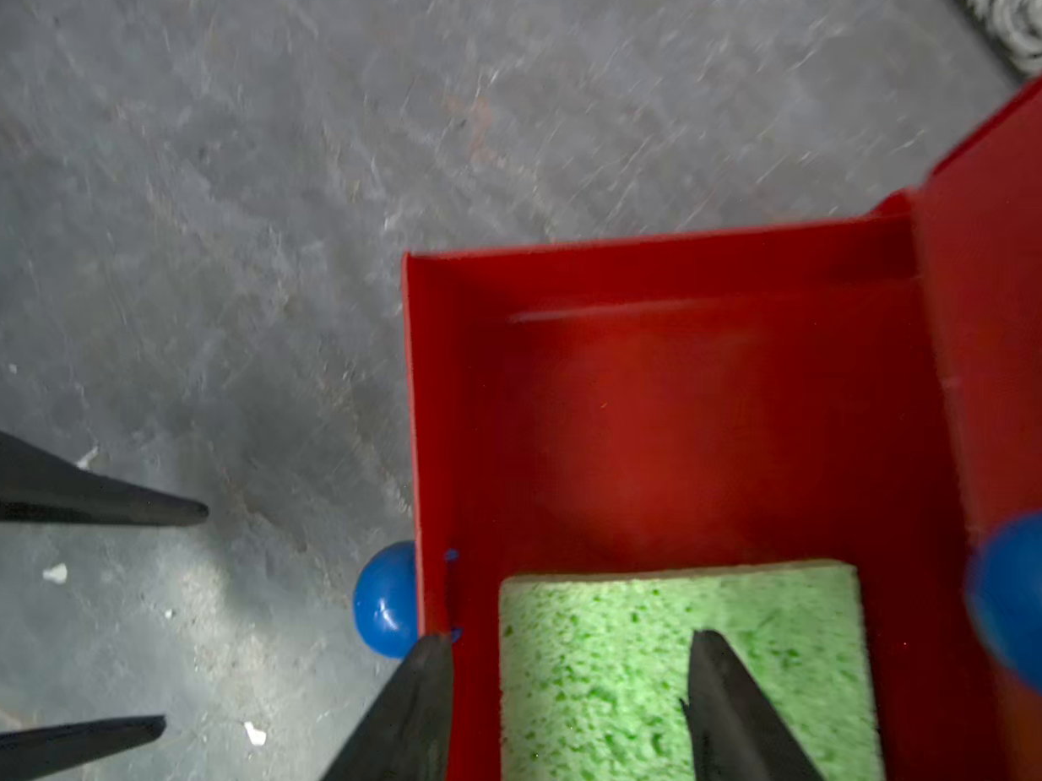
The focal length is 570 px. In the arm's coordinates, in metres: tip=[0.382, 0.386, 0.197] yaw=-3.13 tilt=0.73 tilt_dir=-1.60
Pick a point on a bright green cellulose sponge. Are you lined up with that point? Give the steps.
Bright green cellulose sponge: pixel (594, 636)
Spot straight below the gripper: (561, 584)
Gap right in the image ≈ 0.011 m
Gap up in the image ≈ -0.014 m
Image right, in the arm's axes = (cos(yaw), sin(yaw)) = (cos(-3.13), sin(-3.13)) = (-1.000, -0.012)
Image up, in the arm's axes = (-sin(yaw), cos(yaw)) = (0.012, -1.000)
Move = gap right · image right + gap up · image up = 0.011 · (-1.000, -0.012) + (-0.014) · (0.012, -1.000) = (-0.011, 0.014) m
New position = tip + move = (0.382, 0.386) + (-0.011, 0.014) = (0.371, 0.400) m
Length of the move = √((-0.011)² + 0.014²) = 0.018 m
Lined up (within 0.02 m)? 0.018 < 0.02, so yes
